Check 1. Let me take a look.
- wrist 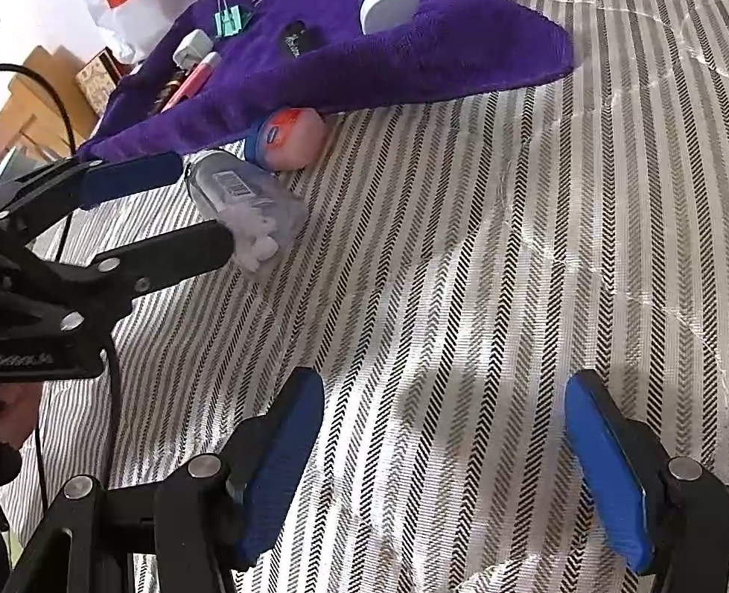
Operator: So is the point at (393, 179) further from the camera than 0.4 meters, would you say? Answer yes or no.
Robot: no
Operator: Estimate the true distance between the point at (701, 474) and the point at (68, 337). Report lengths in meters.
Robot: approx. 0.156 meters
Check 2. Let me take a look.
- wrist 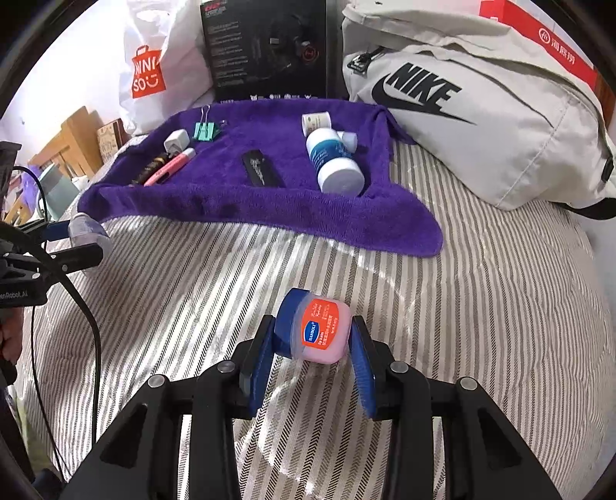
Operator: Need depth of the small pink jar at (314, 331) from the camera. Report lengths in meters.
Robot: approx. 0.107 meters
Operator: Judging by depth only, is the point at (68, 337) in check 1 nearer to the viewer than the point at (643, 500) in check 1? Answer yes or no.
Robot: no
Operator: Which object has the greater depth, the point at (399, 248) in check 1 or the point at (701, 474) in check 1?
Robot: the point at (399, 248) in check 1
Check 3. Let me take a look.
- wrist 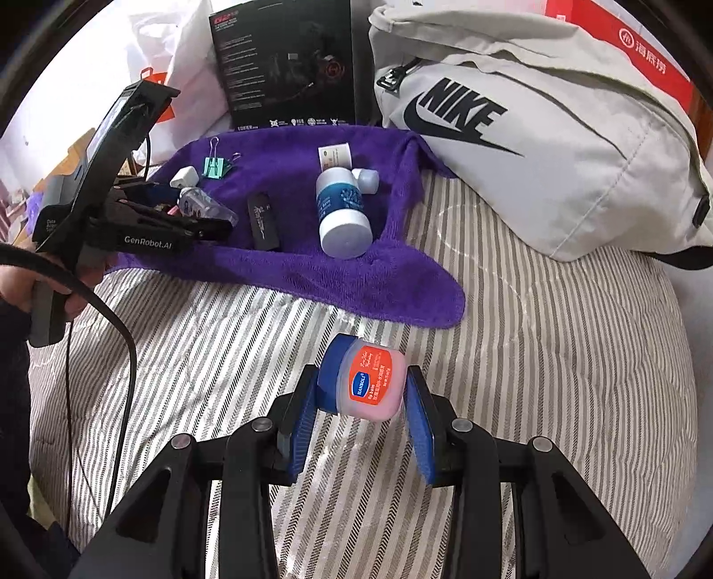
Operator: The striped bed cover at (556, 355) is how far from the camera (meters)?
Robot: approx. 0.154 meters
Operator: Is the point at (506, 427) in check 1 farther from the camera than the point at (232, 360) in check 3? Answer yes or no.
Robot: no
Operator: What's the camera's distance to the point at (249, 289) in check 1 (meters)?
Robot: approx. 0.203 meters
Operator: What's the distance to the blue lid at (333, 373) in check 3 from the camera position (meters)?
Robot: approx. 0.109 meters
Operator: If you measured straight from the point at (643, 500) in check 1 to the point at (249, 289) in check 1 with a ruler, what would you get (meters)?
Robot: approx. 0.175 meters
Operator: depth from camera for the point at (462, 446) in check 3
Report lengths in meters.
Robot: approx. 0.069 meters
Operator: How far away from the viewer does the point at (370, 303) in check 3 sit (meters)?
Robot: approx. 0.164 meters
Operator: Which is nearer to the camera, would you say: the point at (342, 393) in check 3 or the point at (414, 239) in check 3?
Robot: the point at (342, 393) in check 3
